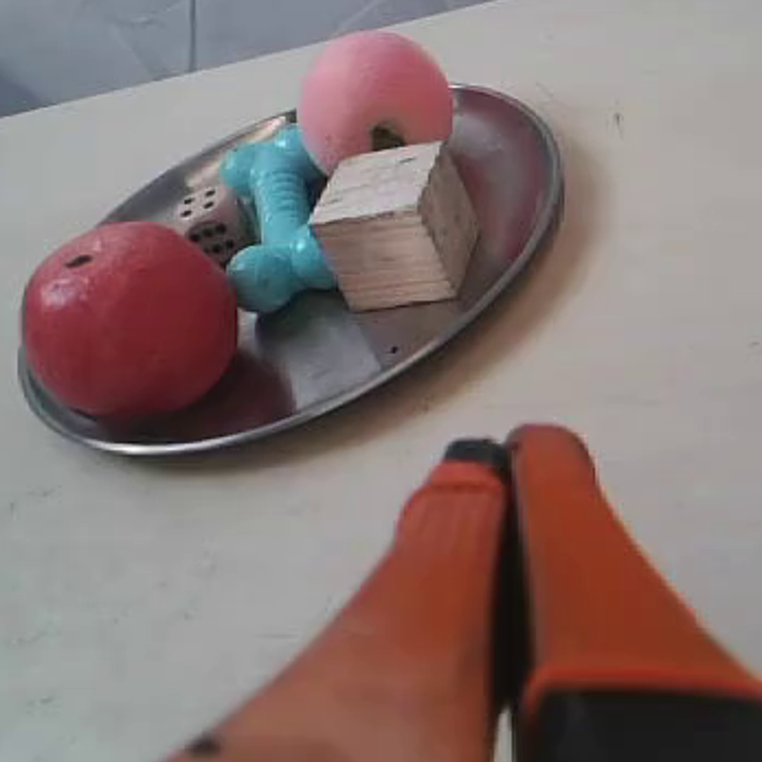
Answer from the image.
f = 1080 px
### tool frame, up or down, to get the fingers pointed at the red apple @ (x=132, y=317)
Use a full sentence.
In gripper coordinates, pointing straight at the red apple @ (x=132, y=317) requires the gripper to move down.

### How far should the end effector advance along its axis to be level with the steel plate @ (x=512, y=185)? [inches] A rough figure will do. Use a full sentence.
The fingertips would draw level with the steel plate @ (x=512, y=185) after a forward move of 15 in.

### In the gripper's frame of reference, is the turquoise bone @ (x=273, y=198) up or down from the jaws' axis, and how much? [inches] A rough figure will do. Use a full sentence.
In the end effector's frame, the vertical correction needed to align with the turquoise bone @ (x=273, y=198) is 4 in down.

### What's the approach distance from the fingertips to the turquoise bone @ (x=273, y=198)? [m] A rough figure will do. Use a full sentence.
Ignoring sideways offset, the turquoise bone @ (x=273, y=198) is ahead of the fingertips along the gripper's axis by 0.39 m.

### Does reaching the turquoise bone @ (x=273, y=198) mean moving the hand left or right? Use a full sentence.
To center on the turquoise bone @ (x=273, y=198), the arm must translate left.

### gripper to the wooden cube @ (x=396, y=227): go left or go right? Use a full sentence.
In the photo, the wooden cube @ (x=396, y=227) is found to the left of the gripper.

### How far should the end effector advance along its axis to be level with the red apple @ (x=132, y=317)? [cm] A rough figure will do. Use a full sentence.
The approach depth from the fingertips to the red apple @ (x=132, y=317) is about 28 cm.

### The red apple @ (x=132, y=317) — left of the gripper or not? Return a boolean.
True

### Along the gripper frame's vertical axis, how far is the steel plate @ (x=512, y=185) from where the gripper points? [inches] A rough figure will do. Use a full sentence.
In the tool frame, the vertical correction needed to align with the steel plate @ (x=512, y=185) is 3 in down.

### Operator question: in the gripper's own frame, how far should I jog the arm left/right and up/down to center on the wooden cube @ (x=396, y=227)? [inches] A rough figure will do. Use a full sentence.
To line the gripper up with the wooden cube @ (x=396, y=227) in its own frame, it should move 2 in left and 3 in down.

